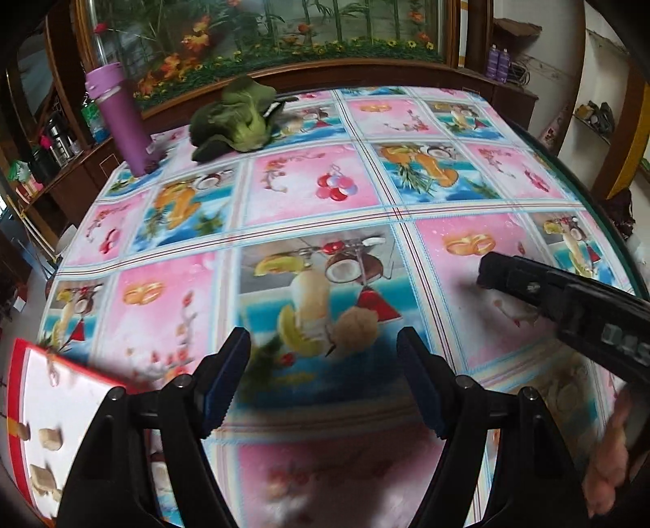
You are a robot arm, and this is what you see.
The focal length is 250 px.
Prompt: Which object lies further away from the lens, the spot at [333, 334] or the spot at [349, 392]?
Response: The spot at [333, 334]

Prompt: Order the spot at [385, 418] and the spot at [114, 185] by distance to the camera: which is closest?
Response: The spot at [385, 418]

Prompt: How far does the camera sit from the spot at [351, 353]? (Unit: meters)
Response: Roughly 0.139 meters

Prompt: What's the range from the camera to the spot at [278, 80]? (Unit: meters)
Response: Roughly 0.831 meters

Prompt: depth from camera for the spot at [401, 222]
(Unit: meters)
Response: Roughly 0.193 meters

